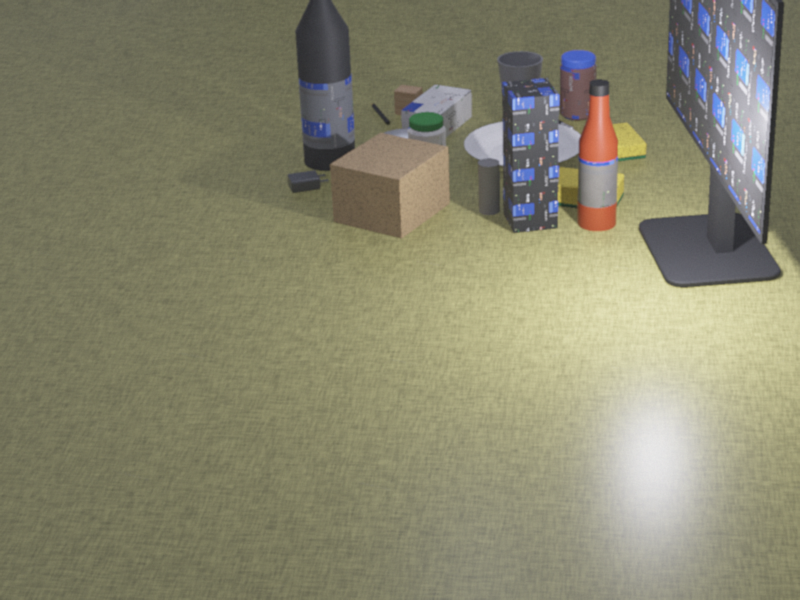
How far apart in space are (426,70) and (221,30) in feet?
1.65

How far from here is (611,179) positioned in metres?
2.58

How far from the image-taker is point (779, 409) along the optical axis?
2.15 meters

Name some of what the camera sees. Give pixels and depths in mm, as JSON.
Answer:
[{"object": "cylinder", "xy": [489, 186], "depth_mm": 2662}, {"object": "bottle", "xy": [597, 163], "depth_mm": 2566}]

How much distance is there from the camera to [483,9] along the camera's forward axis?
357.8 centimetres

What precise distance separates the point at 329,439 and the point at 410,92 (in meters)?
1.07

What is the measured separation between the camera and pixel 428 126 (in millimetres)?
2773

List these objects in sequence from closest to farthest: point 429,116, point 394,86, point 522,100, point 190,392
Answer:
point 190,392
point 522,100
point 429,116
point 394,86

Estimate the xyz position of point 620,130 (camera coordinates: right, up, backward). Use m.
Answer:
(0.374, 0.288, -2.898)

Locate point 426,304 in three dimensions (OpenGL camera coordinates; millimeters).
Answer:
(38, -6, -2430)

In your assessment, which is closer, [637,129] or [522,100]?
[522,100]

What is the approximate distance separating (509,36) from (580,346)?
1262mm

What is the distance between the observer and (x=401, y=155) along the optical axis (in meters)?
2.66

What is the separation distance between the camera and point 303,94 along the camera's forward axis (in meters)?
2.82

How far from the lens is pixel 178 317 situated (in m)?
2.42

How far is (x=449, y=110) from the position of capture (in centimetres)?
296.1

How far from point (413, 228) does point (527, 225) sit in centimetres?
17.7

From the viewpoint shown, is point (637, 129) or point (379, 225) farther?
point (637, 129)
